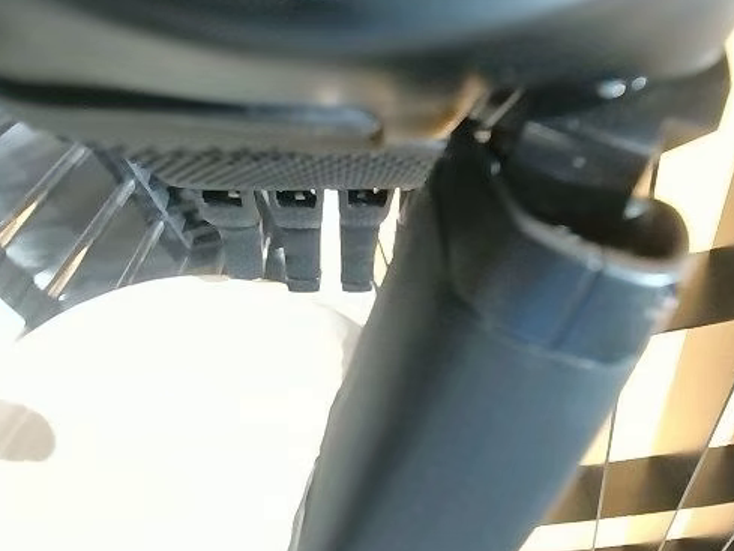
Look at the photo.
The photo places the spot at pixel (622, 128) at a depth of 2 inches.
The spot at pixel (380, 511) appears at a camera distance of 2 inches.
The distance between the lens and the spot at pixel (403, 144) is 3 inches.
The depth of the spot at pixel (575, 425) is 2 inches.
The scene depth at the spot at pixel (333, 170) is 3 inches.
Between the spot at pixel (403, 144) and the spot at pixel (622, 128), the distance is 1 inch.
